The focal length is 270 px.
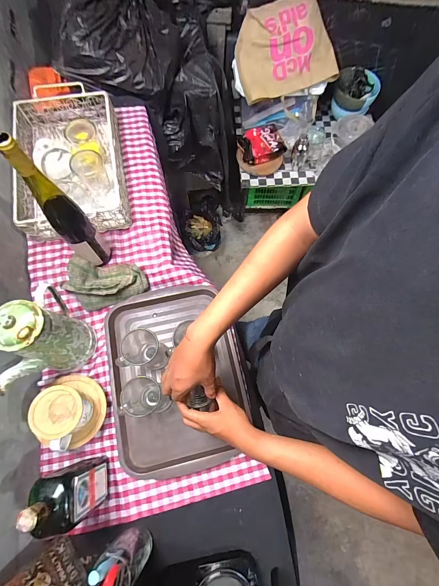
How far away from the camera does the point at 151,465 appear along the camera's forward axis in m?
0.576

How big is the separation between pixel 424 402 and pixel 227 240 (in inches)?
61.65

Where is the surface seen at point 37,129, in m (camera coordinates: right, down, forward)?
(-0.540, -0.478, 0.907)

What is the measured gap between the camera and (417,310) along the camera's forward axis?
18.6 centimetres

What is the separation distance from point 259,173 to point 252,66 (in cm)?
37.9

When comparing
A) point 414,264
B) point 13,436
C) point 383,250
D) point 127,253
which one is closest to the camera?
point 414,264

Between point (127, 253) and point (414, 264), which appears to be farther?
point (127, 253)

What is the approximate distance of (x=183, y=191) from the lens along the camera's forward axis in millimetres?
1384

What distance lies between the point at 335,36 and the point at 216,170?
0.783 meters

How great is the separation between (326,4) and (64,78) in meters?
1.103

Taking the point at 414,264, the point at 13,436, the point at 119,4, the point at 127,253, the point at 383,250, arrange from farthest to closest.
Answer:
1. the point at 119,4
2. the point at 127,253
3. the point at 13,436
4. the point at 383,250
5. the point at 414,264

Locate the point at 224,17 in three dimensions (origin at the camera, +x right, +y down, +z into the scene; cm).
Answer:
(3.4, -122.5, 136.6)

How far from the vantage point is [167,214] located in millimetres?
814

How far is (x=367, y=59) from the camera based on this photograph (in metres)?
1.389

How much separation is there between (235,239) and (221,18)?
3.187 feet

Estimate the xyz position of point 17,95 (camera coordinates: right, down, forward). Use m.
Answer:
(-0.616, -0.595, 0.946)

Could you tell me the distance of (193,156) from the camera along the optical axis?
1200 millimetres

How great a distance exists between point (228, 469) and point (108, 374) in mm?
361

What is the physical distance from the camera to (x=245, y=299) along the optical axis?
16.06 inches

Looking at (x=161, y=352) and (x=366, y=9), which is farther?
(x=366, y=9)

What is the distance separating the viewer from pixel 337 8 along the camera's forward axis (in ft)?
4.037

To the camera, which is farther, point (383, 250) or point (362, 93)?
point (362, 93)

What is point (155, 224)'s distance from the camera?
78.4 centimetres
